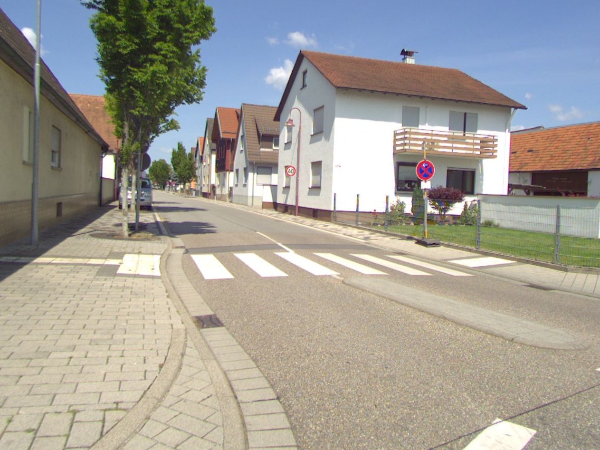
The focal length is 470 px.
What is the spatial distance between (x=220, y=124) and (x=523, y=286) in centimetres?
4730

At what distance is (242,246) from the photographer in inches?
479

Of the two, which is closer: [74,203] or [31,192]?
[31,192]

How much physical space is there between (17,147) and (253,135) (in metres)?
31.8

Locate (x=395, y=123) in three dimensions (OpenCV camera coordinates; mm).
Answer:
(4701, -4798, 23119)

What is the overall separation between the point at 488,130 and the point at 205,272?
20817 mm

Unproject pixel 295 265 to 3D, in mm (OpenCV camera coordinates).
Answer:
(-88, 776, 9472)

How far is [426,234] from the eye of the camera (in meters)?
14.9

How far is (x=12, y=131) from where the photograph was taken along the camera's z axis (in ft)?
32.6

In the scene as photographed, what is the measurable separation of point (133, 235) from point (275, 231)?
5.19m

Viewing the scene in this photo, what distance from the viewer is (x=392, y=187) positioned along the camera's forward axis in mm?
23312

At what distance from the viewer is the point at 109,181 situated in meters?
36.1

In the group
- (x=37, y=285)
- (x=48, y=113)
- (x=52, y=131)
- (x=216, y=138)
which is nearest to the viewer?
(x=37, y=285)

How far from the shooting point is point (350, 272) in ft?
29.2

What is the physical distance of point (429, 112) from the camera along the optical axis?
23.6 metres

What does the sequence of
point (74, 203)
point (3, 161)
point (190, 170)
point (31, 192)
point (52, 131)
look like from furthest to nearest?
point (190, 170)
point (74, 203)
point (52, 131)
point (31, 192)
point (3, 161)

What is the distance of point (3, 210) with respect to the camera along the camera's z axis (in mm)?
9389

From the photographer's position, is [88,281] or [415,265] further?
[415,265]

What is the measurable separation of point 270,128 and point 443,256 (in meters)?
31.3

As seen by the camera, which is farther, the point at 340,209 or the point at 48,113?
the point at 340,209

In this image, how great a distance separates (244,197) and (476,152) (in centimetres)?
2344

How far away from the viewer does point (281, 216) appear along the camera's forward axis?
1018 inches

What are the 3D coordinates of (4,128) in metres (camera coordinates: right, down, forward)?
(-6.06, -1.90, 9.32)
